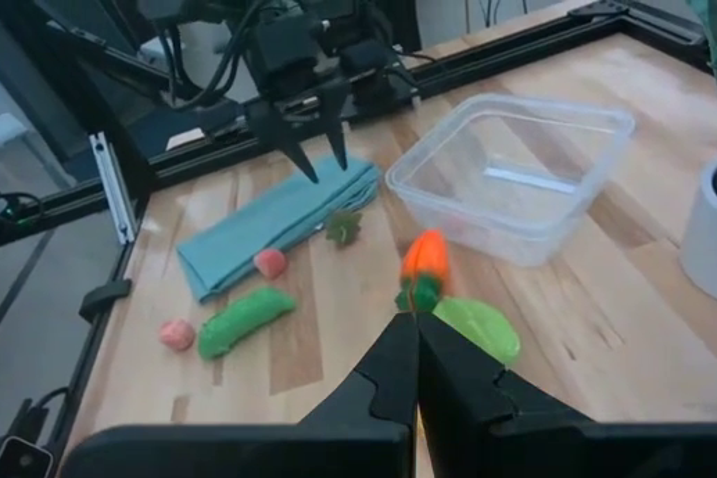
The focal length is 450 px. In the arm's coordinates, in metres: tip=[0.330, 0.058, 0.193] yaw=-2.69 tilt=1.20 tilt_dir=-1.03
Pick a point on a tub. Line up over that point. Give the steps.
Tub: pixel (515, 158)
Spot straight below the gripper: below the picture
Error right in the picture ≈ 0.099 m
Error up in the picture ≈ 0.358 m
Picture right, in the arm's axes = (cos(yaw), sin(yaw)) = (cos(-2.69), sin(-2.69)) = (-0.900, -0.436)
Picture up, in the arm's axes = (-sin(yaw), cos(yaw)) = (0.436, -0.900)
Move = error right × picture right + error up × picture up = 0.099 × (-0.900, -0.436) + 0.358 × (0.436, -0.900) = (0.067, -0.365) m
Target = tip + move = (0.330, 0.058) + (0.067, -0.365) = (0.397, -0.307) m
Length of the move = √(0.067² + (-0.365)²) = 0.371 m
Already lined up (within 0.02 m)? 0.371 ≥ 0.02, so no
